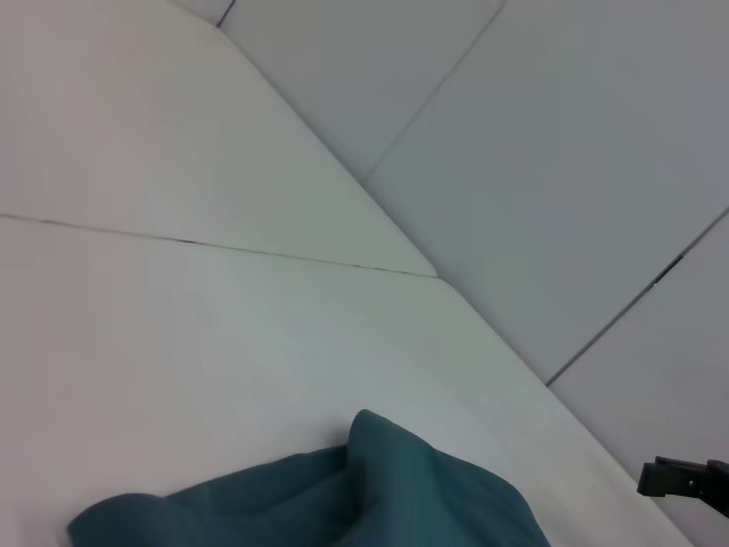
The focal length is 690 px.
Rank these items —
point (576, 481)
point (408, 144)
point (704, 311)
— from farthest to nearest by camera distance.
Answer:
point (408, 144) > point (704, 311) > point (576, 481)

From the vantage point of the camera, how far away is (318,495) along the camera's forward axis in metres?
0.359

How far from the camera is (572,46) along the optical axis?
853 mm

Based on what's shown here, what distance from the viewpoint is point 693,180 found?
0.771m

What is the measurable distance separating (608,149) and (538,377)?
28.5 cm

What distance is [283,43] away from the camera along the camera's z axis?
1.088 metres

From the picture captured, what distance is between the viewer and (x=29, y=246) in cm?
39.1

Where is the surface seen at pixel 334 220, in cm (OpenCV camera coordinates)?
(-2.6, -6.6, 79.4)

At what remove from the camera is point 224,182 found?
0.659 m

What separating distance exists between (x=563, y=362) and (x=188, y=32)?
2.234 feet

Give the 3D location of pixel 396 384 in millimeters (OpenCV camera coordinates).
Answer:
(33, 87, 569)

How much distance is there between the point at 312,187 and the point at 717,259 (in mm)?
458

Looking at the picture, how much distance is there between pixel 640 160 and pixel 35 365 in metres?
0.695

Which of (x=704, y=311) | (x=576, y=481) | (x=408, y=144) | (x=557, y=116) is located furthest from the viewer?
(x=408, y=144)

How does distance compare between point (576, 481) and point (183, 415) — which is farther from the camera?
point (576, 481)

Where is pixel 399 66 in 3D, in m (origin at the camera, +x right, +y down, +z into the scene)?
(0.060, -0.299, 0.982)

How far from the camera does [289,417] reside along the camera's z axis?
430 mm

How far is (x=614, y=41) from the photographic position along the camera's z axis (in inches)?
32.49

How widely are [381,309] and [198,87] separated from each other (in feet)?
1.214

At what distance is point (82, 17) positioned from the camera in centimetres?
74.6

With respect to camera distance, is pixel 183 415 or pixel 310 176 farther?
pixel 310 176

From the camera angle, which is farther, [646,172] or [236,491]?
[646,172]

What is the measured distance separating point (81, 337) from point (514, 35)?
2.365 ft
